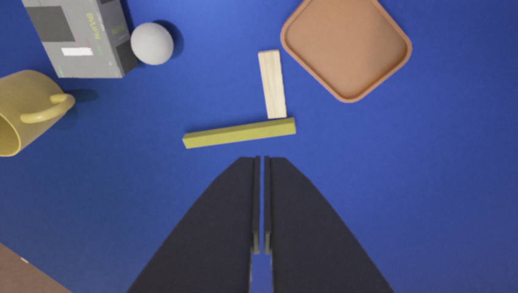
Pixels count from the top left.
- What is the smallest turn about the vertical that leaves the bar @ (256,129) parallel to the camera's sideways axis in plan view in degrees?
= 14
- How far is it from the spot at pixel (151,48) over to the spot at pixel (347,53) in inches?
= 8
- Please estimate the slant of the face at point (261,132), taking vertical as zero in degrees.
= 90
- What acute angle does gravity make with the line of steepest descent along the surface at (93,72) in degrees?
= 90
